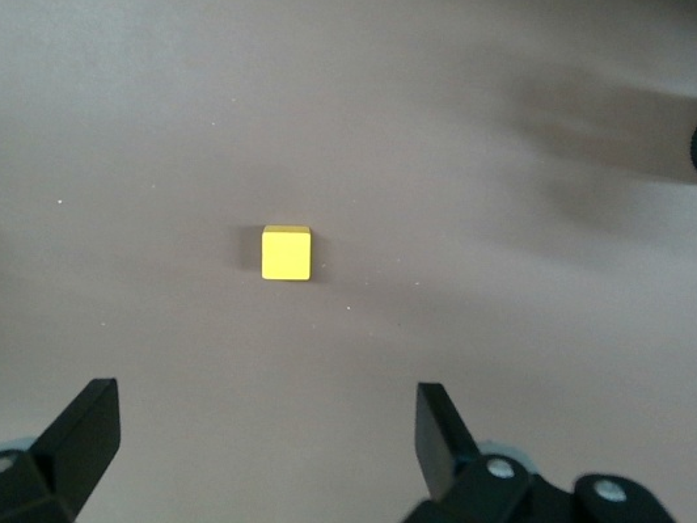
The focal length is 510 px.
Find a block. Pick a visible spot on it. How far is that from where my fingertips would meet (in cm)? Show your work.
Where the fingertips would meet: at (272, 395), depth: about 16.4 cm
Block: at (287, 254), depth: about 52.4 cm
Ahead = object depth - fingertip depth = 52.4 - 16.4 = 36.0 cm
Right of the fingertips: about -0.8 cm
Down from the fingertips: about -1.4 cm
Distance = sqrt(ahead^2 + right^2 + down^2) = sqrt(36.0^2 + (-0.8)^2 + (-1.4)^2) = 36.0 cm
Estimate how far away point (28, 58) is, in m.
0.54
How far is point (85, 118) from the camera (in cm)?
55.2
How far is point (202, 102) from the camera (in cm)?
55.3
